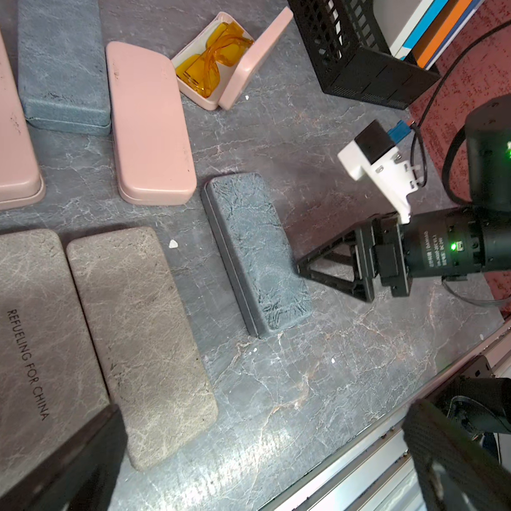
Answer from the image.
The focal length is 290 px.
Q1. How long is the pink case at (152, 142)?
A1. Roughly 0.167 meters at its longest.

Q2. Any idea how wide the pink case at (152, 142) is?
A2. 0.070 meters

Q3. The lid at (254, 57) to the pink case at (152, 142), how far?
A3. Best guess: 0.143 meters.

